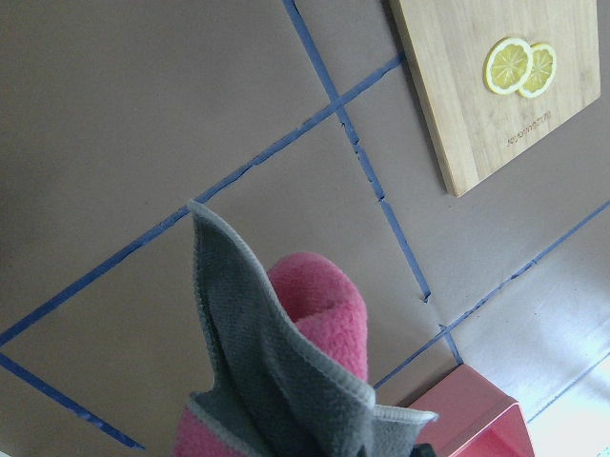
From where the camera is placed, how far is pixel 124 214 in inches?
15.63

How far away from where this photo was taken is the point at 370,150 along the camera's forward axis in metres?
0.474

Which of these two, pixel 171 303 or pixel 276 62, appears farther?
pixel 171 303

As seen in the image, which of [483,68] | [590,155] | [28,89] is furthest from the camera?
[590,155]

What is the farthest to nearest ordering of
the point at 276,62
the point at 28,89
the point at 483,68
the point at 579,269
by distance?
1. the point at 579,269
2. the point at 483,68
3. the point at 276,62
4. the point at 28,89

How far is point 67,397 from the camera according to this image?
44.8 centimetres

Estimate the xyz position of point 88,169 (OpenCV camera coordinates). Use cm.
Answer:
(-18.1, -5.1, 37.0)

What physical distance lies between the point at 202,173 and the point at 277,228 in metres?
0.101

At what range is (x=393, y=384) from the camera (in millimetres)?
657

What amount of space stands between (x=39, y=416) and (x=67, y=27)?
1.213 feet

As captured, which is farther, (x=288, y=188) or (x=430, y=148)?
(x=430, y=148)

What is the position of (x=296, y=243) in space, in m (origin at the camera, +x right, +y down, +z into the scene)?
(-0.009, 0.013, 0.486)

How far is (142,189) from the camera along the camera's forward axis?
395 mm

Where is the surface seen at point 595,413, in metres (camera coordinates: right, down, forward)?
(0.660, 0.416, 1.003)

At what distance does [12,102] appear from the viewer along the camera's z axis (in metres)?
0.330

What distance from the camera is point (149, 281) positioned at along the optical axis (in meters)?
0.434

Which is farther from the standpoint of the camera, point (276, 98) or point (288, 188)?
point (288, 188)

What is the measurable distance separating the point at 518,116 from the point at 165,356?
484 millimetres

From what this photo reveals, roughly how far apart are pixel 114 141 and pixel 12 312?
181mm

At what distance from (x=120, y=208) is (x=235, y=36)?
18.0 centimetres

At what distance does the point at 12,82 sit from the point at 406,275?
1.504 ft

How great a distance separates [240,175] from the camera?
42.8 centimetres

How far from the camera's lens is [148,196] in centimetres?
39.9
